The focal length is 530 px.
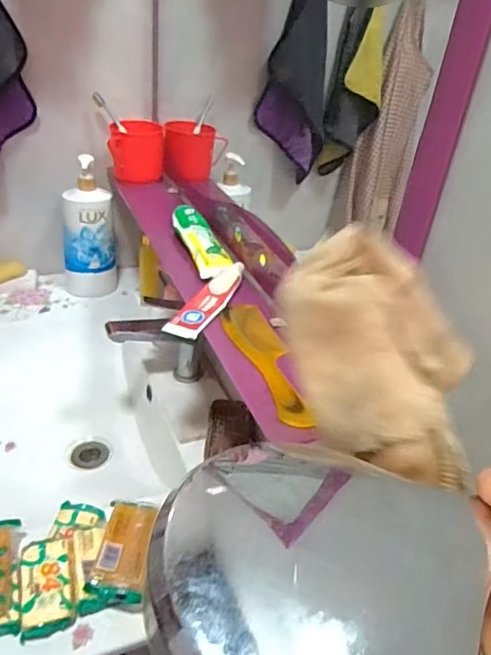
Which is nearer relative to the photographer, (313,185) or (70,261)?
(70,261)

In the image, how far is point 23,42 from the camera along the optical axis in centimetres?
89.4

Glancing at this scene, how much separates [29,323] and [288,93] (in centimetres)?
69.8

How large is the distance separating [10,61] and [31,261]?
38.7 centimetres

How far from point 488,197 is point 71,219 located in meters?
0.824

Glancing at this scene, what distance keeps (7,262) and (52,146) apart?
257mm

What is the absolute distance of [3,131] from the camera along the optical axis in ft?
3.136

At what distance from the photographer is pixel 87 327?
41.51 inches

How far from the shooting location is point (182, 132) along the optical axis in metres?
0.998

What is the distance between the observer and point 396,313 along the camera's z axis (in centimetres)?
27.6

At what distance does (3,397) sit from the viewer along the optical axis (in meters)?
0.937

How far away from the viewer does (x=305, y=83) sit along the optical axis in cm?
110.8

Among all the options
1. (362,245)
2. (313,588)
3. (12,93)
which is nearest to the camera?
(313,588)

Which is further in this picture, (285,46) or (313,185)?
(313,185)

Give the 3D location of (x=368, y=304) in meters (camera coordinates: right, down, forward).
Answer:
(0.062, -0.012, 0.270)

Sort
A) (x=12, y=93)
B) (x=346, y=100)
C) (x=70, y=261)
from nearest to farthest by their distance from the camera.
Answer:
(x=12, y=93) < (x=70, y=261) < (x=346, y=100)

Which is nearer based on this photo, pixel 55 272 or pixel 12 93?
pixel 12 93

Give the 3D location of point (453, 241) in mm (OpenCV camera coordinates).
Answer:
(149, -62, 379)

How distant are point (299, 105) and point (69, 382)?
737 millimetres

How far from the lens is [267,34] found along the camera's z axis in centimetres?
103.6

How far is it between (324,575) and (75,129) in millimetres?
983

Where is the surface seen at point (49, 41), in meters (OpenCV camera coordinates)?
(-0.336, -0.490, 0.916)

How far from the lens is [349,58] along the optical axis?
1.105 metres
